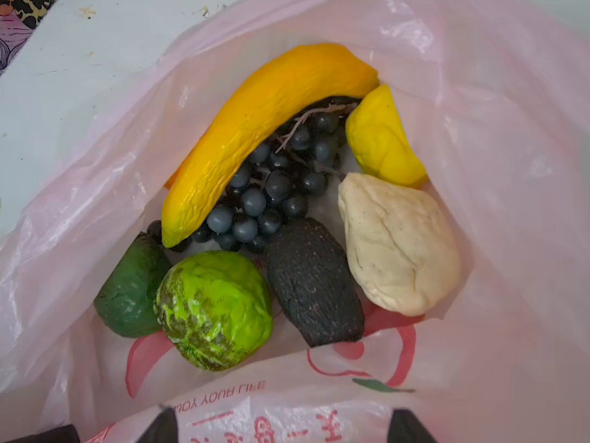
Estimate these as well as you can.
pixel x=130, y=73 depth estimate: 35.3 cm
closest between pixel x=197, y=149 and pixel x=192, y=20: Pixel x=197, y=149
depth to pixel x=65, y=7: 38.8 cm
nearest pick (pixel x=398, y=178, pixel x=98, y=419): Pixel x=398, y=178
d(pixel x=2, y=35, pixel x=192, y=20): 25.2 cm
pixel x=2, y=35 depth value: 41.9 cm
